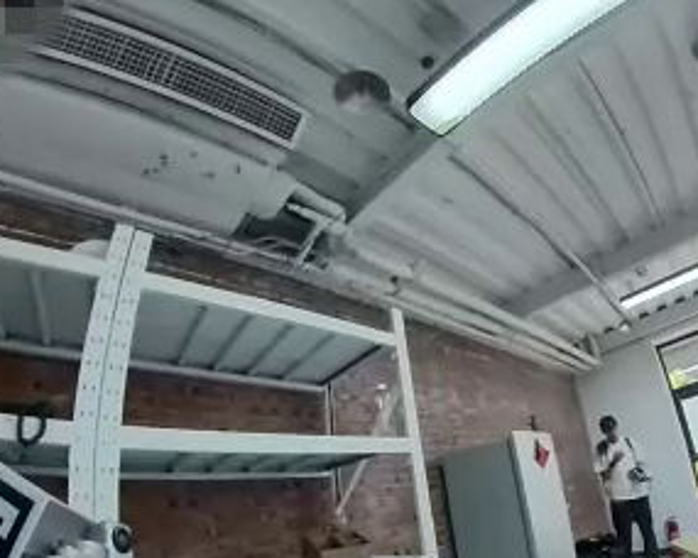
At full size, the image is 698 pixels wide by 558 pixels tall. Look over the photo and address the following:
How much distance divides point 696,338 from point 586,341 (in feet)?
4.741

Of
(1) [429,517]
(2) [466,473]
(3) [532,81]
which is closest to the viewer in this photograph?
(1) [429,517]

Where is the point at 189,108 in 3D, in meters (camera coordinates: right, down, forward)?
(-0.641, -0.690, 1.500)

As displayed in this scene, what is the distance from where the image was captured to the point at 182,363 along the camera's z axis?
4.848 ft

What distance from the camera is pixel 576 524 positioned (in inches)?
102.95

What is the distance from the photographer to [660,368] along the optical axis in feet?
11.087

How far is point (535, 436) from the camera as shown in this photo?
70.87 inches

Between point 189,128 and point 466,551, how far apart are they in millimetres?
2525

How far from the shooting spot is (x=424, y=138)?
1779 mm

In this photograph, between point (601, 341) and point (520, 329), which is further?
point (601, 341)

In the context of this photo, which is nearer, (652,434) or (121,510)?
(121,510)

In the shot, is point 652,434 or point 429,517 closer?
point 429,517

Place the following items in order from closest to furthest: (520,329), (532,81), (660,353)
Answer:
(532,81) < (520,329) < (660,353)

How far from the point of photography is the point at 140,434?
796 millimetres

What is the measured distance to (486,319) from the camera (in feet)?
9.072

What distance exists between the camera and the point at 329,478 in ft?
5.203

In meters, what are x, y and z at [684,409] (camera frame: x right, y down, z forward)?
(3.972, 1.343, 3.042)

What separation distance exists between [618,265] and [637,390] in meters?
2.227

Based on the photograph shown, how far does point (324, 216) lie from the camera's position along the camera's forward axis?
187.5cm

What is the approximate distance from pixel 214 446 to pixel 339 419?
3.634 ft

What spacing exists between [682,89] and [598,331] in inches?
130.89

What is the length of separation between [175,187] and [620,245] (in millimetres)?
3045

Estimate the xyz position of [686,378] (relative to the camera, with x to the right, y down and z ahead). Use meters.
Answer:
(4.047, 0.962, 3.168)
